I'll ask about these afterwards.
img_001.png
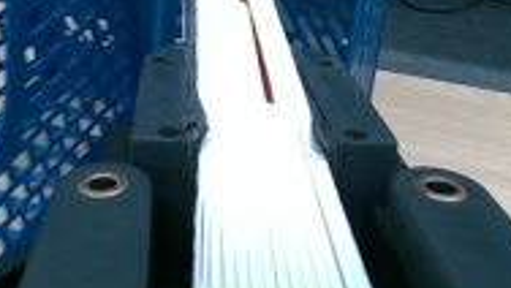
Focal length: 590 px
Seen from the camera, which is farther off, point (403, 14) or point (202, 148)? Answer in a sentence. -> Point (403, 14) lies farther out.
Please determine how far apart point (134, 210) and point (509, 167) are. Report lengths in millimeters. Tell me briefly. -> approx 400 mm
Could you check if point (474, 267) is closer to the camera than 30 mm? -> no
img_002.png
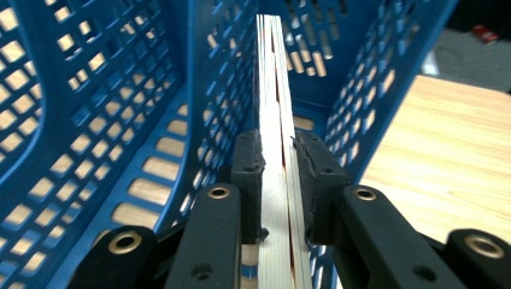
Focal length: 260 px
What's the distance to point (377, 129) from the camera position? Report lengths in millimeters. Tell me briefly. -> Approximately 109 mm.
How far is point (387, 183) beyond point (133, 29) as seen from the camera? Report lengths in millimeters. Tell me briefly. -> Estimated 46 mm.
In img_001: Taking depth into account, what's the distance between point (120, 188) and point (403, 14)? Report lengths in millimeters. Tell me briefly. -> Straight line: 1798 mm.
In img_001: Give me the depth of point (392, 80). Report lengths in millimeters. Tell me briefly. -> Somewhere near 494 mm.
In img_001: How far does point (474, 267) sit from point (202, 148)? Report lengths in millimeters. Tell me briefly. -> Roughly 36 mm.
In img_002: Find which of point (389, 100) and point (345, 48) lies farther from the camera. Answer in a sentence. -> Point (345, 48) is further away.
